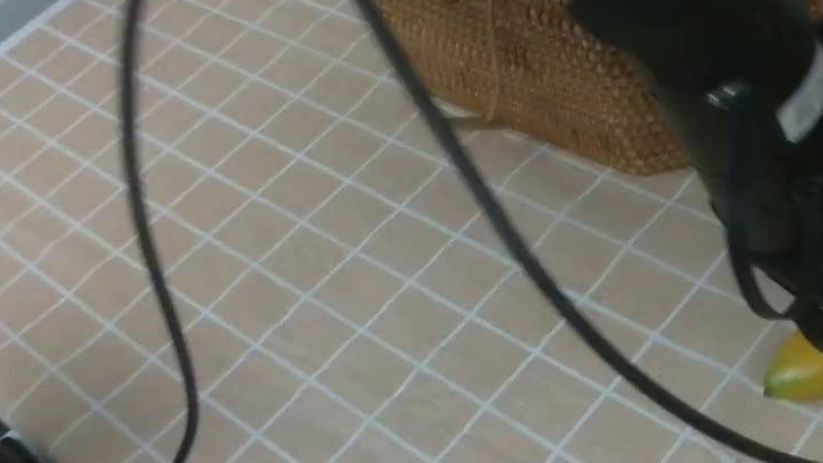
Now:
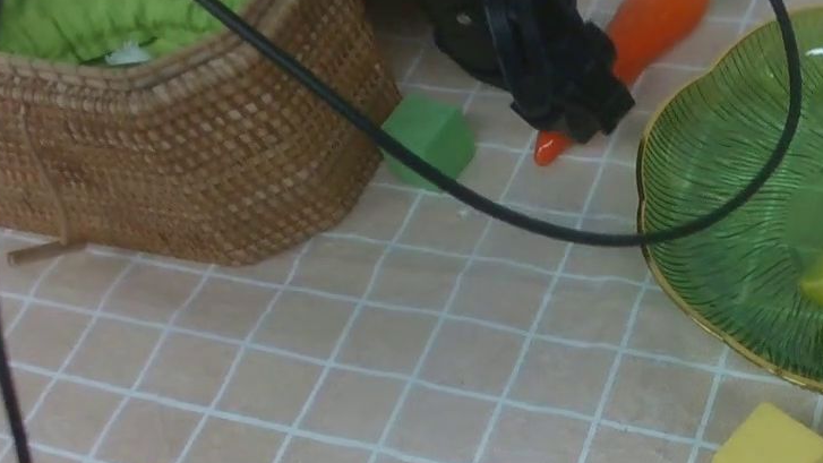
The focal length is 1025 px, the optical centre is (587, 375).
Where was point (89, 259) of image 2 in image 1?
[501, 140]
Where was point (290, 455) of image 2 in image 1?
[648, 357]
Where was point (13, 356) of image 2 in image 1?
[421, 210]
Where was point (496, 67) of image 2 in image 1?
moved
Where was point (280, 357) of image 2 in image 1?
[656, 265]
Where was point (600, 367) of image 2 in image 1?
out of view
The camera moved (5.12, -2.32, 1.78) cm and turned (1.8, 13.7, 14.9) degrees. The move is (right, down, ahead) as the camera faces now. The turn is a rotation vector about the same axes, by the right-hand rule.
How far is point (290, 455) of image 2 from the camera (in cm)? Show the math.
In image 1: (648, 357)
Lens distortion: small
Corrected for the turn = (648, 357) rotated by (-1.8, -13.7, -14.9) degrees = (401, 406)
Parallax in x = 401 - 290 = 111 px
Pixels from centre = 401 - 587 = -186 px
Depth = (focal length * move right - pixels from centre * move ahead) / parallax = (1025 * 5.12 - (-186) * 1.78) / 111 = (5248 - (-331.08)) / 111 = 5579.08 / 111 = 50.3 cm
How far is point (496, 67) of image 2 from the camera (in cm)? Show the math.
In image 1: it moved, so can't triangulate
Estimated depth ~ 47.4 cm
